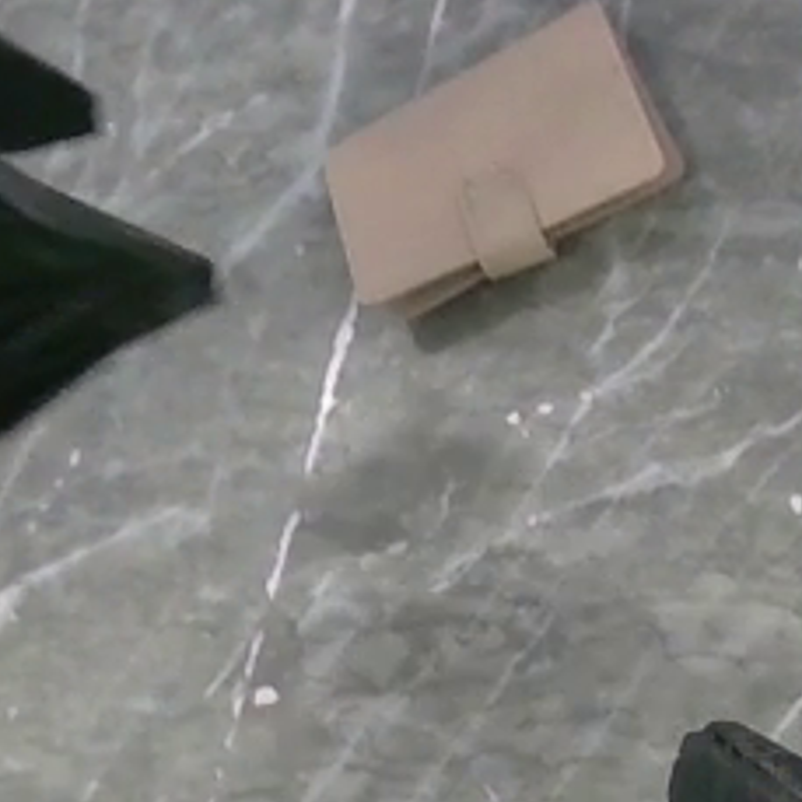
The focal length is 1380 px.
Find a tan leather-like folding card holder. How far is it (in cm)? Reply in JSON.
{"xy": [460, 190], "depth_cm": 44.6}
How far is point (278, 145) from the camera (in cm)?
51.4
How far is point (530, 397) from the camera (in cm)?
44.2
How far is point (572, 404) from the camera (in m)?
0.435
